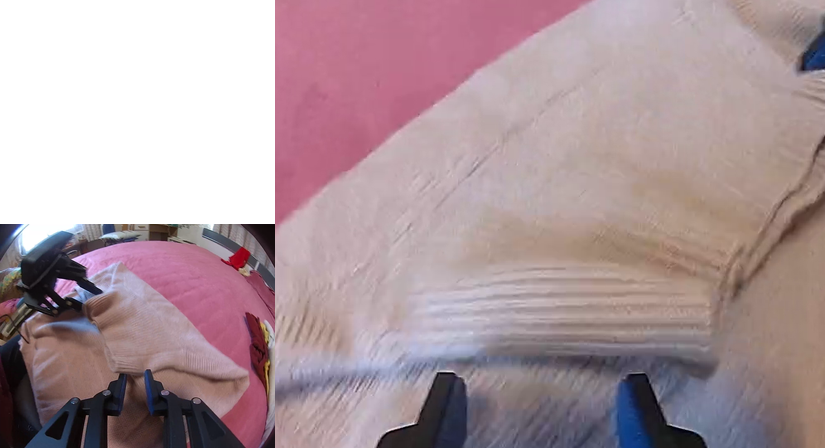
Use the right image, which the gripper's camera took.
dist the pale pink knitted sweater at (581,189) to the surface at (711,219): 4 centimetres
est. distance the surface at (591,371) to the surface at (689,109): 11 centimetres
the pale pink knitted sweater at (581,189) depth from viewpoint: 17 centimetres
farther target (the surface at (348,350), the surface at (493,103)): The surface at (493,103)
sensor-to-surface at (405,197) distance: 18 centimetres
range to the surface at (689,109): 19 centimetres
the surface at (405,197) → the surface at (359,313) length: 5 centimetres
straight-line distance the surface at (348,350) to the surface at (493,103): 12 centimetres
